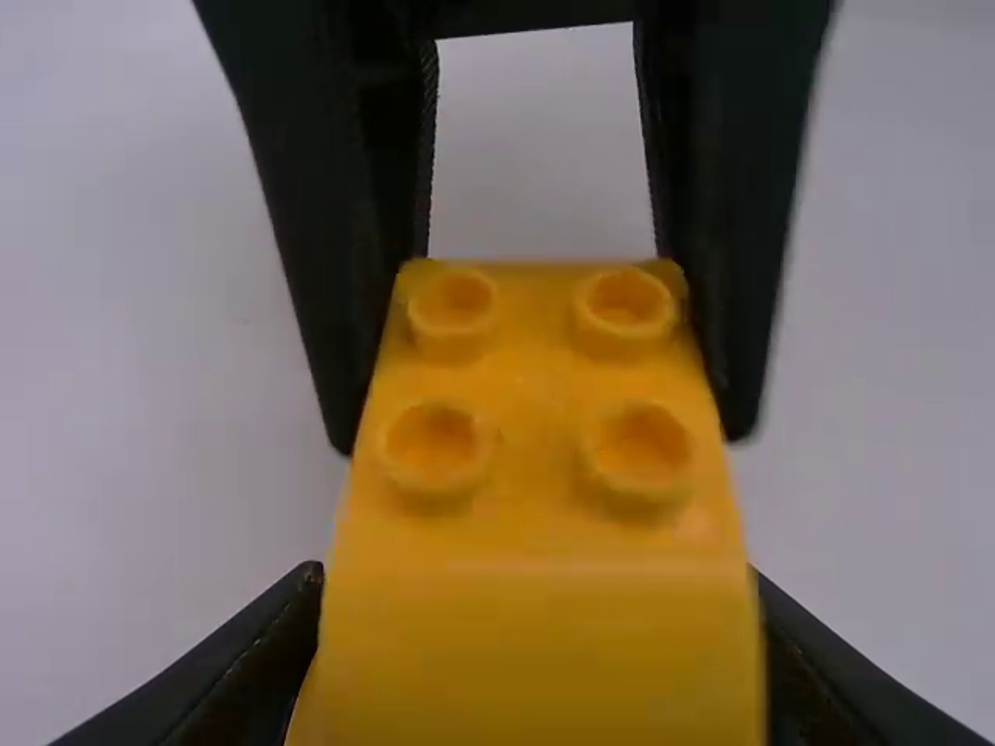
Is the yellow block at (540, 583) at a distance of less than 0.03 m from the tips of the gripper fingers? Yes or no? No.
